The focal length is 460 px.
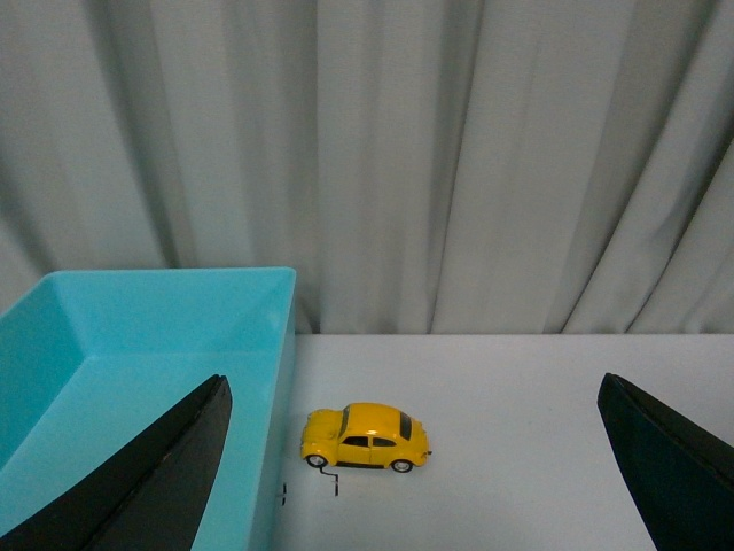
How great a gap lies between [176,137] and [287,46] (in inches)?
4.78

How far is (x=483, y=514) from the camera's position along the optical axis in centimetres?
35.0

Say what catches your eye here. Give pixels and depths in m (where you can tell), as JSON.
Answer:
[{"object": "yellow beetle toy", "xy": [365, 436], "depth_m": 0.360}, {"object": "teal bin", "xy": [139, 346]}]

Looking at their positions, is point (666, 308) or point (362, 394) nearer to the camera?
point (362, 394)

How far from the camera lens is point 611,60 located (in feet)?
1.180

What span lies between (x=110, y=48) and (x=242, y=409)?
32.0cm

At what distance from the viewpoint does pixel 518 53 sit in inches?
13.78

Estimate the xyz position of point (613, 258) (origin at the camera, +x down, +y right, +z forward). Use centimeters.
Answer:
(-2.4, 25.6, 47.3)

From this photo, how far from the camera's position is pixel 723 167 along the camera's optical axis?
0.416 m

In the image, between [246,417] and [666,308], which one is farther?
[666,308]

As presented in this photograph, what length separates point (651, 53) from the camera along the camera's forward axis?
0.374 m

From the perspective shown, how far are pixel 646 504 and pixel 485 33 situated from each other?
1.144ft

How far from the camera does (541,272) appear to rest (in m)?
0.477

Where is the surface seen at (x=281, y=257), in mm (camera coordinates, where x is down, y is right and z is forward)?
(-25, -88, 476)

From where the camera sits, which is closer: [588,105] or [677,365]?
[588,105]

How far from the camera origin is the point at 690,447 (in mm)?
75

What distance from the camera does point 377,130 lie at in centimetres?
38.7

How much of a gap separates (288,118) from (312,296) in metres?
0.193
